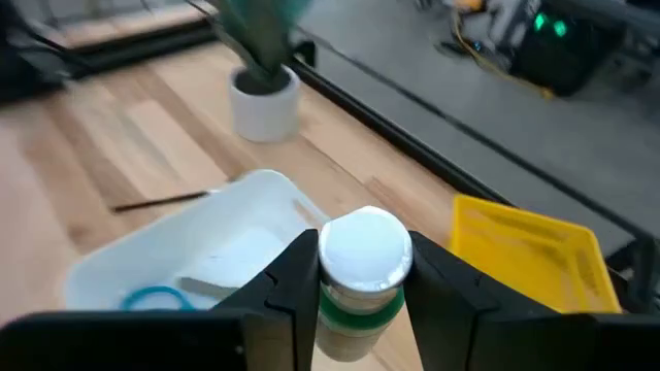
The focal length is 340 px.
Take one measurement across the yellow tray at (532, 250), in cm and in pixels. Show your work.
True span ~ 15.5 cm
Opposite edges: (452, 237), (608, 279)
Span in pixels = sqrt((608 - 452)**2 + (279 - 237)**2) = 162 px
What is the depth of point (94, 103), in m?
0.50
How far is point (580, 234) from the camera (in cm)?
36.3
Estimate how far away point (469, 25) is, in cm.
287.4
